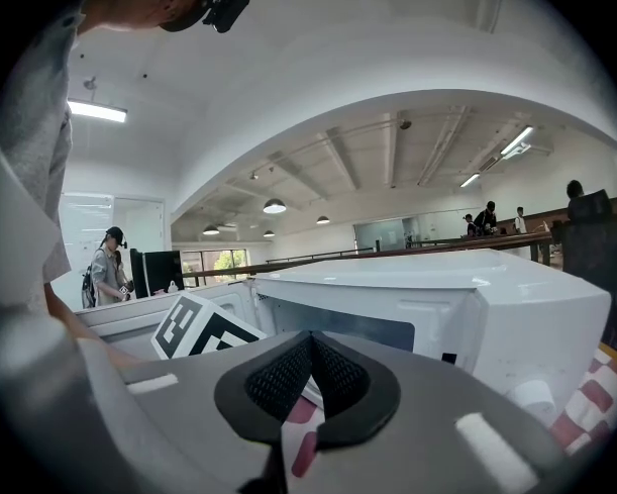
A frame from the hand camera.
Could you work out the distance between the surface at 254,122 and the surface at 261,249? roughly 4.51 m
Which is further into the scene, the surface at 254,122 or the surface at 314,326? the surface at 254,122
Give the depth of the surface at 188,201 relative to the camera. roughly 2.13 m
is the surface at 327,392 nearer to camera compared to the surface at 261,249
True or false? true
The surface at 243,150 or the surface at 372,194: which one is nearer the camera? the surface at 243,150
